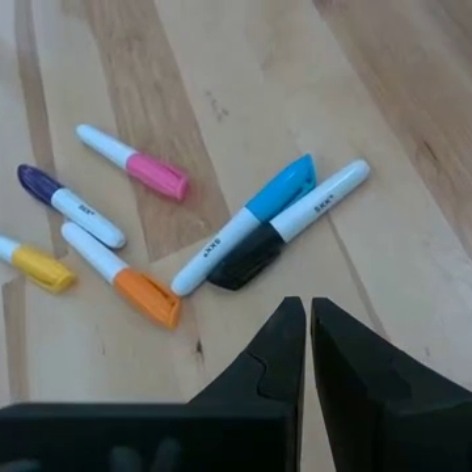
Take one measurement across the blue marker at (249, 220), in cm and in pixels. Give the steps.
Real span: about 8.6 cm
Edges: (170, 288), (313, 166)
Apparent span = sqrt((313 - 170)^2 + (288 - 166)^2) = 188 px
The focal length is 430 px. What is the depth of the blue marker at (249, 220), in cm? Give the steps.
Depth = focal length * real span / apparent span = 430 * 8.6 / 188 = 19.7 cm
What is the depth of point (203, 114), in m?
0.24
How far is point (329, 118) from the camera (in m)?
0.21
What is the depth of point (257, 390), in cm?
6.1
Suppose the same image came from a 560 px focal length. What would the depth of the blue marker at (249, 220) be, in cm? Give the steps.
Depth = focal length * real span / apparent span = 560 * 8.6 / 188 = 25.6 cm
